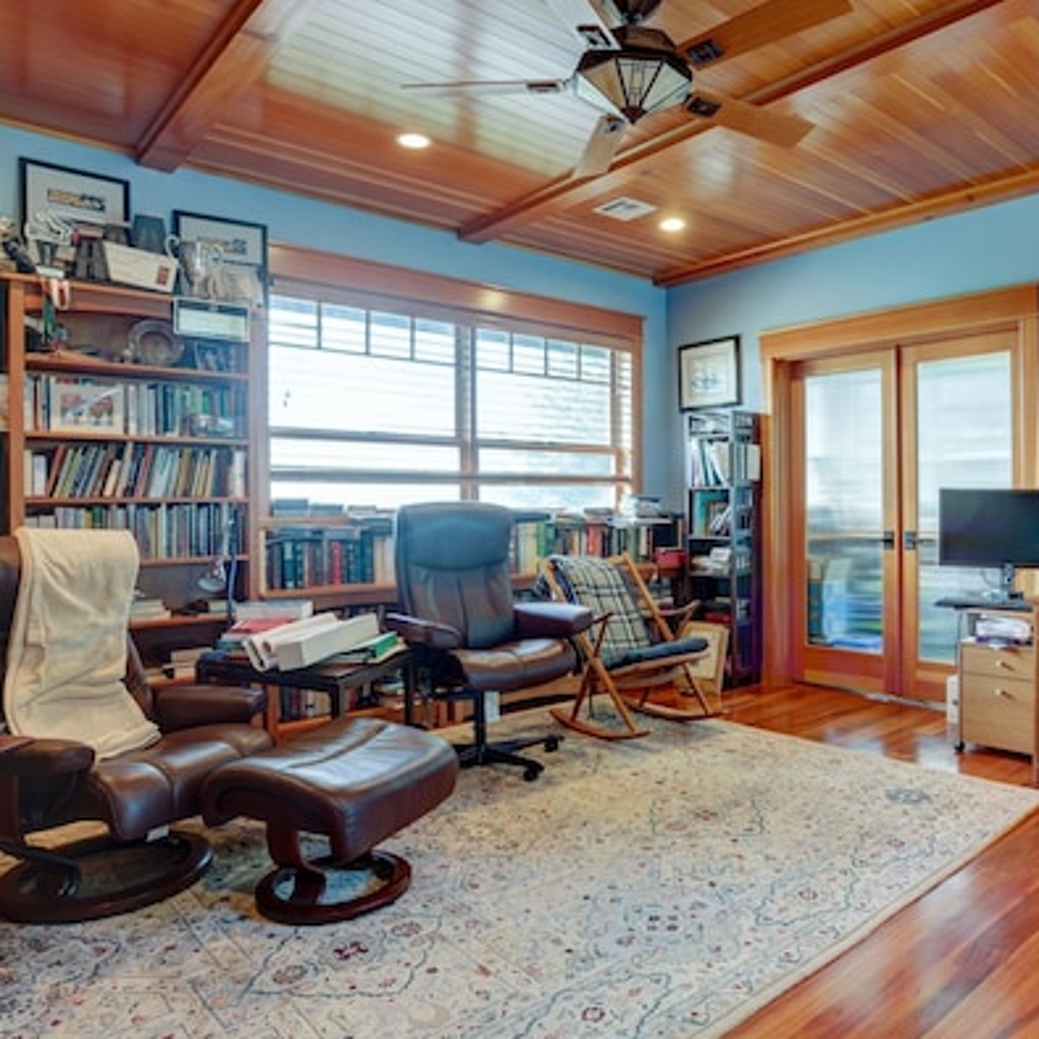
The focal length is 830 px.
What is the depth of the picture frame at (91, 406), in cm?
335.6
